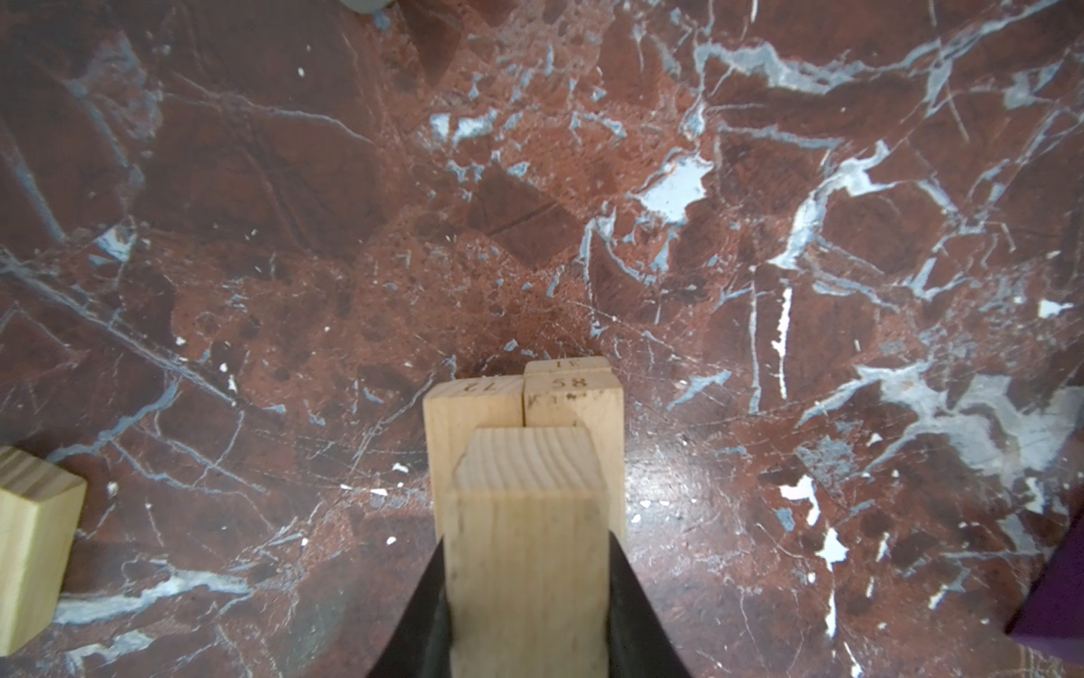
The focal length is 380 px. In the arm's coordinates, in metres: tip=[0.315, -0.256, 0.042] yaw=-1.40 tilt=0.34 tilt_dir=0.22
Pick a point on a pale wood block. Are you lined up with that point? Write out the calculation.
Pale wood block: at (525, 529)
Spot straight below the gripper: (536, 557)
Error right in the image ≈ -0.002 m
Error up in the image ≈ 0.024 m
Image right, in the arm's axes = (cos(yaw), sin(yaw)) = (cos(-1.40), sin(-1.40)) = (0.170, -0.985)
Image up, in the arm's axes = (-sin(yaw), cos(yaw)) = (0.985, 0.170)
Move = error right · image right + error up · image up = -0.002 · (0.170, -0.985) + 0.024 · (0.985, 0.170) = (0.023, 0.006) m
Goal = tip + move = (0.315, -0.256) + (0.023, 0.006) = (0.338, -0.250) m
Distance to move = √(0.023² + 0.006²) = 0.024 m
Lined up (within 0.02 m)? 0.024 ≥ 0.02, so no
